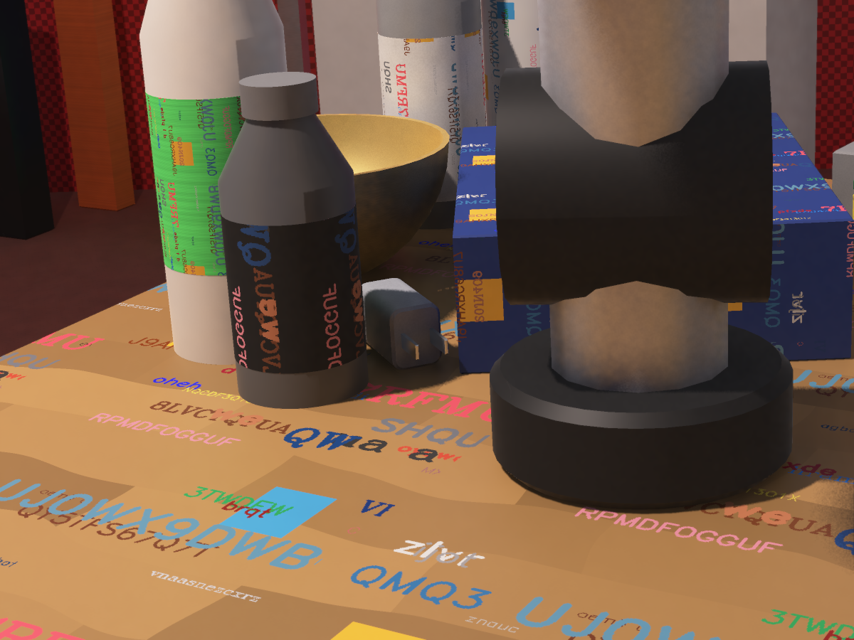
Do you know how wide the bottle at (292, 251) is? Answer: 2.1 inches
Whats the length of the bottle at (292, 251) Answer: 5.2 inches
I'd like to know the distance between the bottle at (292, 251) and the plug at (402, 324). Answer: 2.7 inches
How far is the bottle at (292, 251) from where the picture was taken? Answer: 26.1 inches
